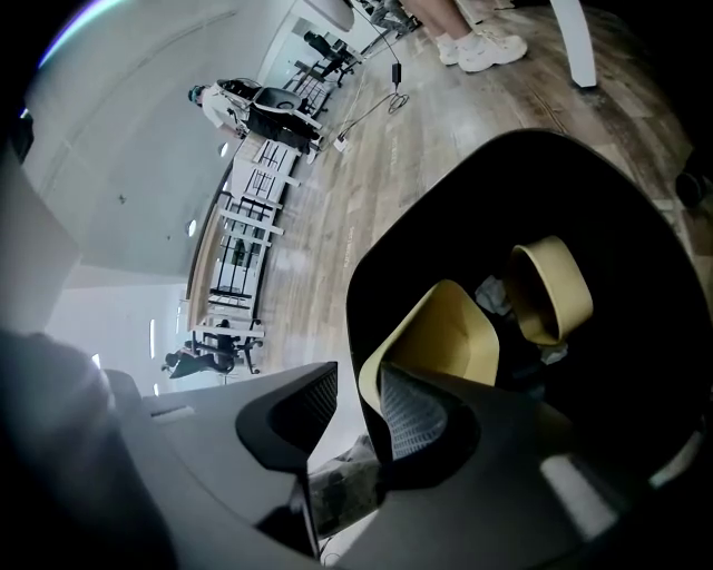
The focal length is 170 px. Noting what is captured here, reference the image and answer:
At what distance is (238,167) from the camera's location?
1325mm

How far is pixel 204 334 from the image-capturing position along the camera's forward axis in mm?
1567

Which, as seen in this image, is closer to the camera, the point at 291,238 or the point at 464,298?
the point at 464,298

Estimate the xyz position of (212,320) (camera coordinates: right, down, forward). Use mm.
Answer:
(-1968, 510, 1815)

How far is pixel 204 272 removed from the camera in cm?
123.2

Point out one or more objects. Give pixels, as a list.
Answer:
- yellow container (446, 333)
- yellow tub (552, 291)

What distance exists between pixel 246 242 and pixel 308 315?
6.746 ft

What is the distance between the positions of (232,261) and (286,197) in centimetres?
117.8

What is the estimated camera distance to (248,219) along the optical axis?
4.735 ft

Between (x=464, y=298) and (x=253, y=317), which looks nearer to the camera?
(x=464, y=298)

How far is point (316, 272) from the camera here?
0.84 metres

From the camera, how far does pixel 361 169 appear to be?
27.87 inches

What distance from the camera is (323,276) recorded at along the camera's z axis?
0.77 metres

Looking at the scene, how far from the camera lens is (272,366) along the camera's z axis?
1218 mm

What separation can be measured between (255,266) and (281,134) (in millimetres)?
1764

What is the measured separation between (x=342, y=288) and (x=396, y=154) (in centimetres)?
55.2

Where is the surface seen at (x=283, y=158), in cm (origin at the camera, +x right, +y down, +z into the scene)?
(-128.8, -209.3, 235.5)

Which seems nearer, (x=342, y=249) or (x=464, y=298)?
(x=464, y=298)
